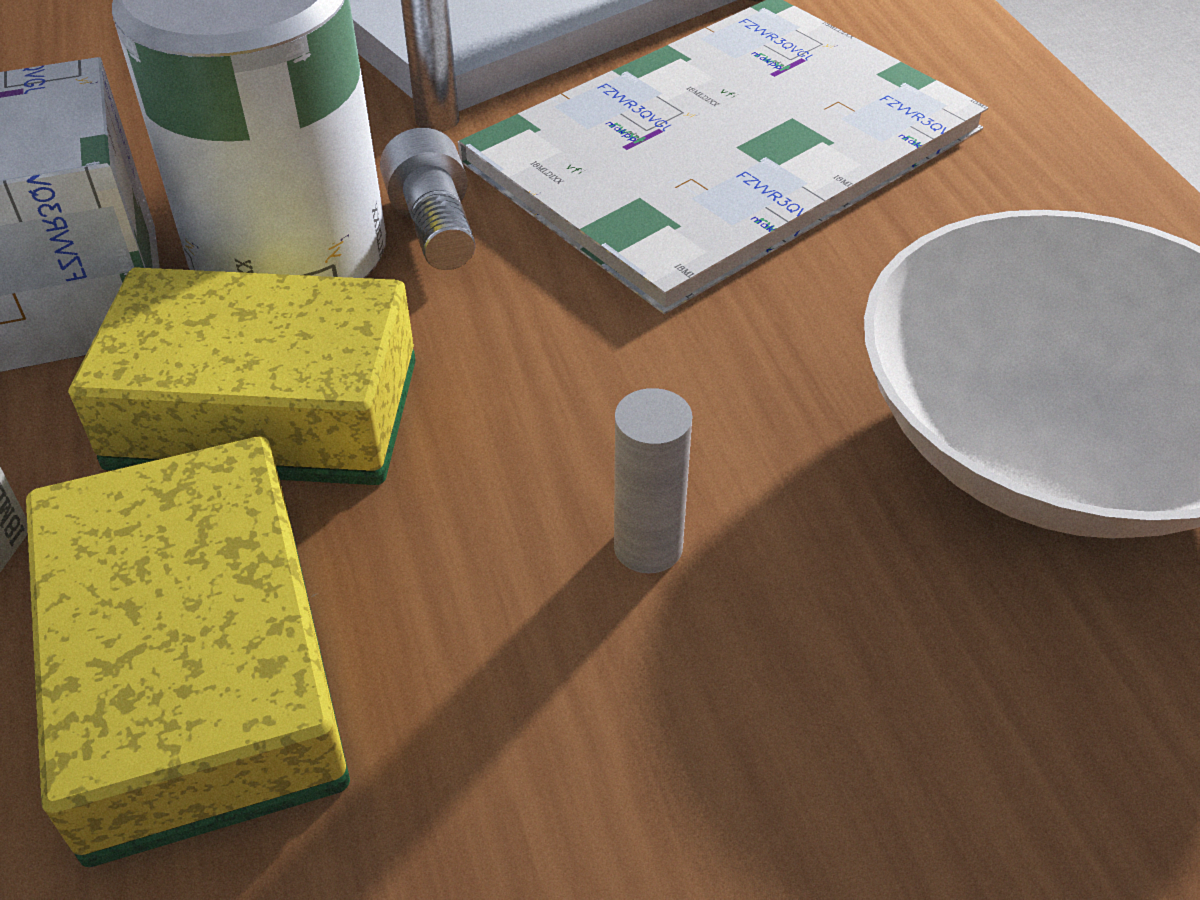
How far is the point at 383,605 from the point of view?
37.8cm

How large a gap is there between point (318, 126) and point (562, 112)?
14.5cm

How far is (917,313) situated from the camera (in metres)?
0.429

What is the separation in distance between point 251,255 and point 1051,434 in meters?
0.276

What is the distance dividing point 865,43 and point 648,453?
31.0cm

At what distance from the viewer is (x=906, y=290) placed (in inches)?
16.69

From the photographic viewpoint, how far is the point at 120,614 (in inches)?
13.27

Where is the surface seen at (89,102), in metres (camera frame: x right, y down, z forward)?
(-0.170, -0.115, 0.426)

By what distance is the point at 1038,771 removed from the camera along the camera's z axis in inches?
13.43

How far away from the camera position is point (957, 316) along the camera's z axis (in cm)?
43.9

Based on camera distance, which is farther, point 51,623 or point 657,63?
point 657,63

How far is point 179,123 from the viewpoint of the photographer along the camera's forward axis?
408 millimetres

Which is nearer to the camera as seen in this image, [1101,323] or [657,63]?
[1101,323]

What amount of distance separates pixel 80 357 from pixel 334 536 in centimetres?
12.9

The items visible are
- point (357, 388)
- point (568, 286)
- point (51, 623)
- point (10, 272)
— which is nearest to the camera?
point (51, 623)

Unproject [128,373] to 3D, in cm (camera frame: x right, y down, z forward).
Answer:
(-14.4, -2.3, 39.2)

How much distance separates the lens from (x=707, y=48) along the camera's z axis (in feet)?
1.874
